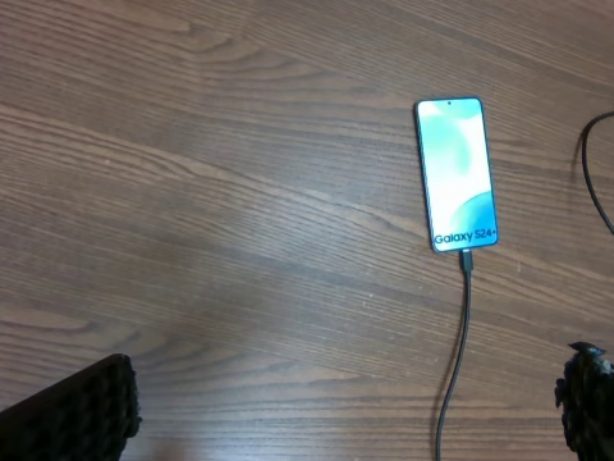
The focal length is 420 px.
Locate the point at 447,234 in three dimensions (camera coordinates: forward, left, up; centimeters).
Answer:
(41.6, -14.4, -0.5)

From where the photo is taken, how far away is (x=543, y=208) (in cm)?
44.3

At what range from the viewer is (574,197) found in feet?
1.474

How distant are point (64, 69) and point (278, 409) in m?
0.361

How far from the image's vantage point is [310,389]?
0.401 meters

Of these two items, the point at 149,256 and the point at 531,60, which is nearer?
the point at 149,256

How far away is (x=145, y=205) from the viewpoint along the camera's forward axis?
38.4 cm

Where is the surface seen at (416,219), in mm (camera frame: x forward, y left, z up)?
(421, -113, 11)

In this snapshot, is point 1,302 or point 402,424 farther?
point 402,424

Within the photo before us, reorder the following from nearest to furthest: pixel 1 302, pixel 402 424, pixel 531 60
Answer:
pixel 1 302 → pixel 402 424 → pixel 531 60

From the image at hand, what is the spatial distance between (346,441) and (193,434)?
0.473 feet

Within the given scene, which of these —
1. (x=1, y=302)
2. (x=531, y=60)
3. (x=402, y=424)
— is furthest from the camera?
(x=531, y=60)

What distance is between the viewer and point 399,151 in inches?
16.53

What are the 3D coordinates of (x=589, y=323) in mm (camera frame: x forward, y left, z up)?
(449, -322, -106)

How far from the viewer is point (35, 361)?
369 millimetres

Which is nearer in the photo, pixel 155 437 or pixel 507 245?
pixel 155 437

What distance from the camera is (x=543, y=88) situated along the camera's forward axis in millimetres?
447

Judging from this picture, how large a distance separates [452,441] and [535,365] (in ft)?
0.405

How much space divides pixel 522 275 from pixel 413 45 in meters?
0.273

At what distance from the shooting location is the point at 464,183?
1.380ft

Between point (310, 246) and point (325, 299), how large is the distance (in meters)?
0.053

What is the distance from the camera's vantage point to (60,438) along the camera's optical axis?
78 mm

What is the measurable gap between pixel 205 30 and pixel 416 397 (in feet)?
1.357
